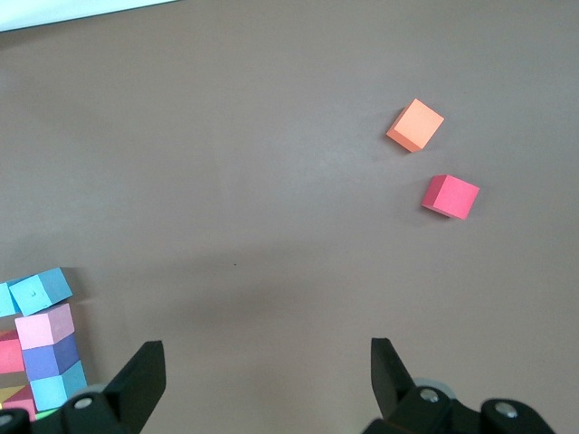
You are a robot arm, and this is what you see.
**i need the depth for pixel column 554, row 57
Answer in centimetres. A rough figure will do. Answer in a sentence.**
Relative to the camera, pixel column 554, row 57 sits at a depth of 63 centimetres.

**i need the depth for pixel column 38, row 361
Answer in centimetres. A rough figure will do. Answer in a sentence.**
Relative to the camera, pixel column 38, row 361 sits at a depth of 64 centimetres.

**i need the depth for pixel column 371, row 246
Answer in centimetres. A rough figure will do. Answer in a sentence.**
Relative to the camera, pixel column 371, row 246 sits at a depth of 67 centimetres.

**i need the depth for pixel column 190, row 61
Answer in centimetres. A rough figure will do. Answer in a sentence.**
Relative to the camera, pixel column 190, row 61 sits at a depth of 65 centimetres.

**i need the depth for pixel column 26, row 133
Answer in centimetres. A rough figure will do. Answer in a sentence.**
Relative to the camera, pixel column 26, row 133 sits at a depth of 67 centimetres.

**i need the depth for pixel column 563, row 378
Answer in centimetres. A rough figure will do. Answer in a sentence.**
Relative to the camera, pixel column 563, row 378 sits at a depth of 68 centimetres.

